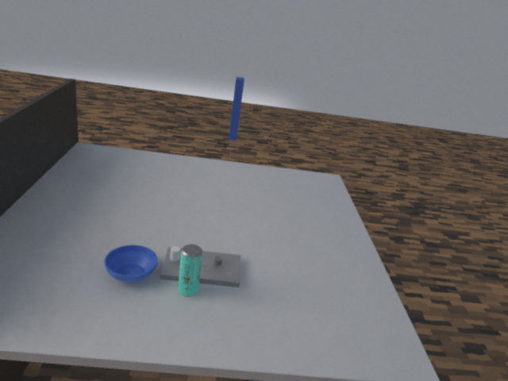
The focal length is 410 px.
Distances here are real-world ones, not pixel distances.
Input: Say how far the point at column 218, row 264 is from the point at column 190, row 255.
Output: 183 mm
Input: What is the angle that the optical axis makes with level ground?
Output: 26°
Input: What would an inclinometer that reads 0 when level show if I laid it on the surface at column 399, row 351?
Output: 0°
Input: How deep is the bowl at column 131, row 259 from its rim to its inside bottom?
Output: 43 mm
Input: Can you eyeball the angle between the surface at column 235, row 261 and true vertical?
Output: 90°
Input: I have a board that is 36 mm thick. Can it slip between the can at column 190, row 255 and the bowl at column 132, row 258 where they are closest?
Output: yep
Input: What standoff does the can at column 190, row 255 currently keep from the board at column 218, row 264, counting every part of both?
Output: 8 mm
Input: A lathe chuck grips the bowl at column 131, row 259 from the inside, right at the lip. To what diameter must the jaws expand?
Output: 128 mm
